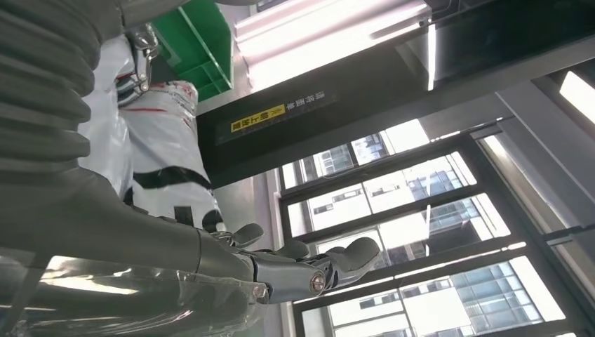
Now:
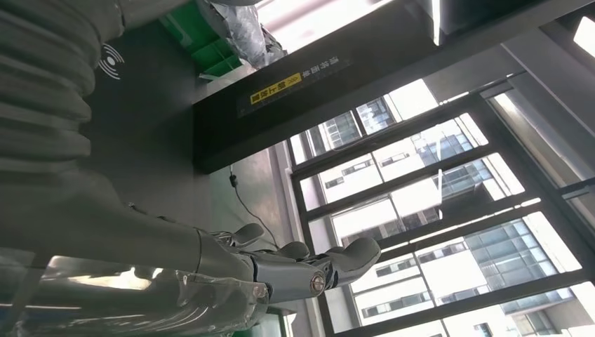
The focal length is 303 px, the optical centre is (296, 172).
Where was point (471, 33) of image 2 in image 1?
[461, 81]
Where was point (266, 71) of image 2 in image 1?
[252, 98]
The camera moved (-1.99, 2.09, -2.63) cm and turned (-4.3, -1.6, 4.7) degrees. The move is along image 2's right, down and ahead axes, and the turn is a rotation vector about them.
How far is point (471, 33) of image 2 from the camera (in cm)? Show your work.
Match in image 1: (461, 81)
Lens distortion: small
Corrected for the turn = (461, 81) rotated by (4.3, 1.6, -4.7) degrees = (468, 40)
Shift in y = 40 - 33 = 7 px, too small to triangulate
Depth by eye ≈ 38.0 cm
